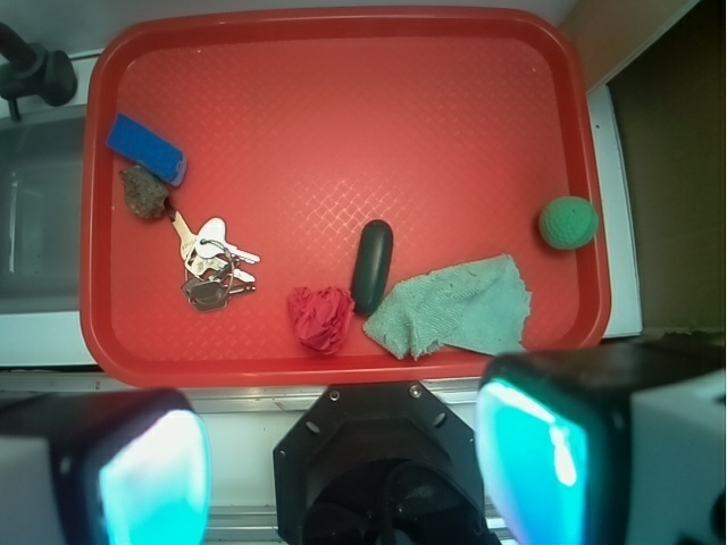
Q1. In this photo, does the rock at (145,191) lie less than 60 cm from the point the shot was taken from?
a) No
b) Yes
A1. b

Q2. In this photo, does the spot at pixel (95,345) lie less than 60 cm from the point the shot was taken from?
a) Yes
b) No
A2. a

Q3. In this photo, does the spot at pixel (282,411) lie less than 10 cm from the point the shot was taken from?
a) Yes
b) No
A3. b

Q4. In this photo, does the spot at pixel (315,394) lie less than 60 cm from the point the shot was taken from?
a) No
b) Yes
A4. b

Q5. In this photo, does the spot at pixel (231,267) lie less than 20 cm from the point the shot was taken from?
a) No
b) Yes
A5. a

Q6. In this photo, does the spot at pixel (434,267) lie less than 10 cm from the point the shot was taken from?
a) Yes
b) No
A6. b

